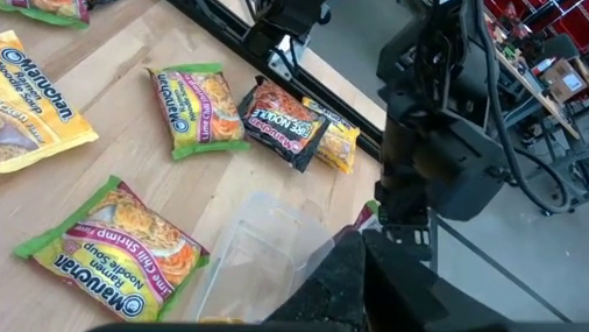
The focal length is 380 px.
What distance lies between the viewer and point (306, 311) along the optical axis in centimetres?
6.0

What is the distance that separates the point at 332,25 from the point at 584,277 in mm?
3374

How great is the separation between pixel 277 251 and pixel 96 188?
0.801 ft

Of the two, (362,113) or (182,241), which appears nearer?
(182,241)

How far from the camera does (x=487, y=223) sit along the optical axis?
2858 millimetres

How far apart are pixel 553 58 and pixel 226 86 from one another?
350.3cm

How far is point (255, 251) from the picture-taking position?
520 mm

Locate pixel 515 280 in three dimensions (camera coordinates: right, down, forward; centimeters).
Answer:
(165.0, 85.3, 266.4)

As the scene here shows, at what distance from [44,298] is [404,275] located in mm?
402

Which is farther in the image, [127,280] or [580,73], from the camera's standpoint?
[580,73]

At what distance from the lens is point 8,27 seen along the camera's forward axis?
1.593ft

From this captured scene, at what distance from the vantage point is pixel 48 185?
1.370 feet

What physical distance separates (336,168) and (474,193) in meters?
0.384

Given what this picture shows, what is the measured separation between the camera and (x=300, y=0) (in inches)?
23.26

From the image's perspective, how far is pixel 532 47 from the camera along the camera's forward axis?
3.065 metres

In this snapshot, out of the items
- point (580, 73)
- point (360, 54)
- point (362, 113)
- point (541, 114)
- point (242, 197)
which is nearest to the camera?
point (242, 197)

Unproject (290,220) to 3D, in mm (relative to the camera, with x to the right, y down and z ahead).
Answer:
(-5, 85, 584)

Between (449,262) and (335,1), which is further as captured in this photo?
(335,1)

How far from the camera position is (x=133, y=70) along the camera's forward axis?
1.832ft

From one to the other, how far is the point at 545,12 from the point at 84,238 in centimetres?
479.4

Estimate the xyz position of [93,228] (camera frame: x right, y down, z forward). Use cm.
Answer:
(-20.2, 6.4, 39.2)

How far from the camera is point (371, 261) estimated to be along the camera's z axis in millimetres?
83

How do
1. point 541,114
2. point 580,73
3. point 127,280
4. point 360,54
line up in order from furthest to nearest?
point 541,114
point 580,73
point 360,54
point 127,280
